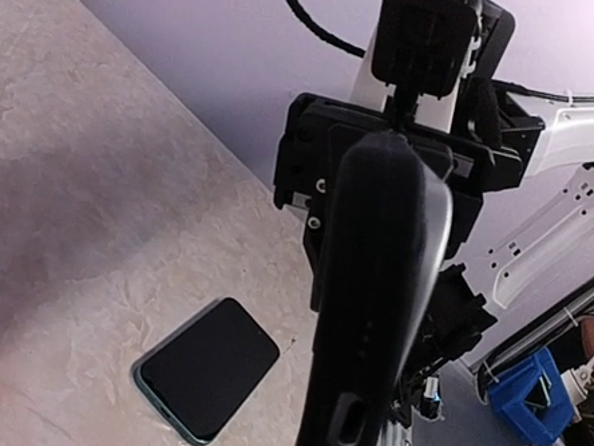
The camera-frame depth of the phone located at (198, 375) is 331mm.
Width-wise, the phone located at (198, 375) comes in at 74mm.
